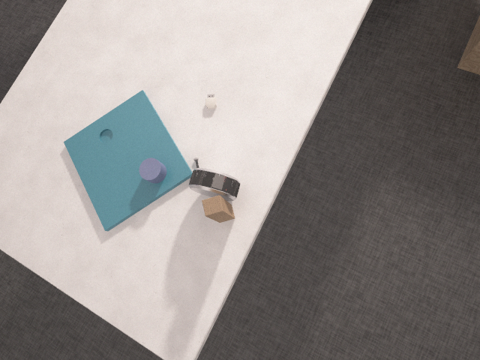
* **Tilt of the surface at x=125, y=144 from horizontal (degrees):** 0 deg
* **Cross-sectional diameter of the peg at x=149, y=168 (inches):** 1.7 inches
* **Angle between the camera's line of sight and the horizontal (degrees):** 73 deg
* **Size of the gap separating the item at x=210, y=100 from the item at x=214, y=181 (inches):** 5.4 inches
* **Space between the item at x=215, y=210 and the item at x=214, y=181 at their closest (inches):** 0.2 inches
